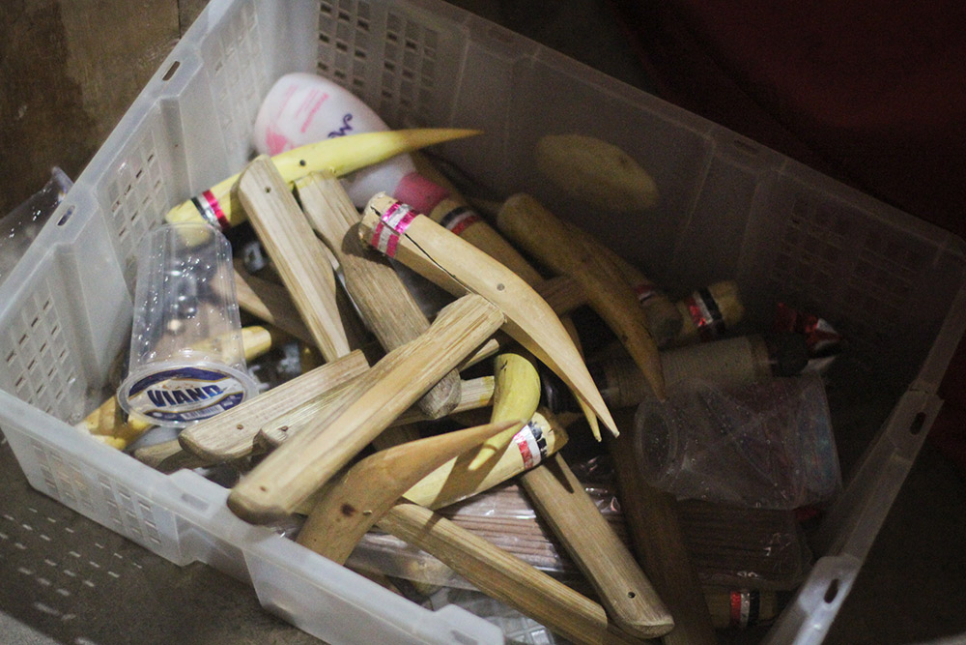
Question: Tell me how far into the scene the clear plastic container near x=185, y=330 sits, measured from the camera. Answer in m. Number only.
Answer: 0.735

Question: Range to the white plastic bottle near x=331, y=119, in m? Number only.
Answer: 0.804

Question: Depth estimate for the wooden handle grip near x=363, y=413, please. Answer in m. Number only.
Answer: 0.648

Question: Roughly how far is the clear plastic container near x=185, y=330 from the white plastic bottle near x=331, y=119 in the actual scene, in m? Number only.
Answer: 0.146

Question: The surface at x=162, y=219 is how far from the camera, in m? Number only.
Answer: 0.774

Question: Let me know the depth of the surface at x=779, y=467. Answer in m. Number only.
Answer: 0.739

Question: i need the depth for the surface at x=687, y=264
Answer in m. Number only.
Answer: 0.822

